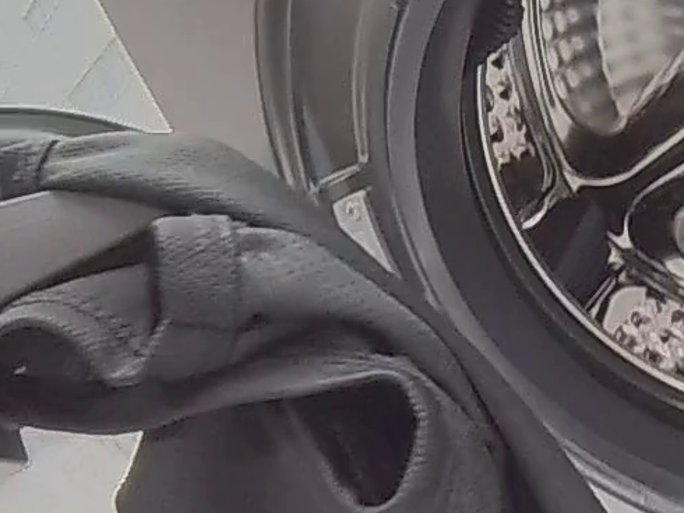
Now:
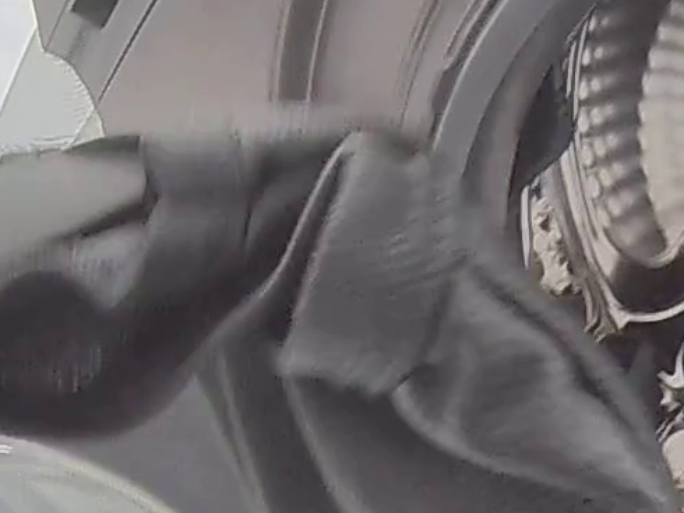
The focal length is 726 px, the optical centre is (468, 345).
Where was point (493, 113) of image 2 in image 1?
[449, 8]
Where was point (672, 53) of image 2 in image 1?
out of view
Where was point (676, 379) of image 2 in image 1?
[622, 239]
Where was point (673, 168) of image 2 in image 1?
[630, 43]
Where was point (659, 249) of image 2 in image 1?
[611, 119]
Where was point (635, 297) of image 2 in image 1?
[587, 162]
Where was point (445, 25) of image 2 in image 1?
out of view
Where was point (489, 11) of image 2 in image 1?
out of view
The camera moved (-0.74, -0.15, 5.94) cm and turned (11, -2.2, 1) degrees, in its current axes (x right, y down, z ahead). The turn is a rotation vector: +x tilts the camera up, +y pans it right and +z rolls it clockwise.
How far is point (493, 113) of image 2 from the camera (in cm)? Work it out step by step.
Same point in image 1: (449, 8)
Lens distortion: too large to triangulate
Estimated depth ≈ 24.0 cm
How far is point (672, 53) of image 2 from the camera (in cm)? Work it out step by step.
Same point in image 1: out of view, so can't triangulate
Estimated depth ≈ 47.8 cm
